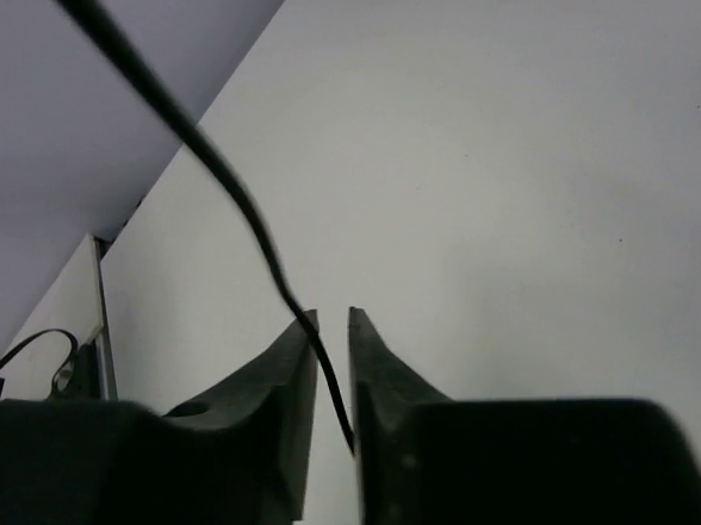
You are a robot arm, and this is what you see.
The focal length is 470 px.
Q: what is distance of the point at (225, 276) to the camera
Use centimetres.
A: about 34.3 cm
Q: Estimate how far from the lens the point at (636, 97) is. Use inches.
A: about 7.5 in
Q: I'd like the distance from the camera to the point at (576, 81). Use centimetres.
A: about 21.3 cm
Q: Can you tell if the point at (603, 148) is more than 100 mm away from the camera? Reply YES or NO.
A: YES
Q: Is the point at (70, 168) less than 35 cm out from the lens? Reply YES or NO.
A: NO
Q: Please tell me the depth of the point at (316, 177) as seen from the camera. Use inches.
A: about 12.5 in
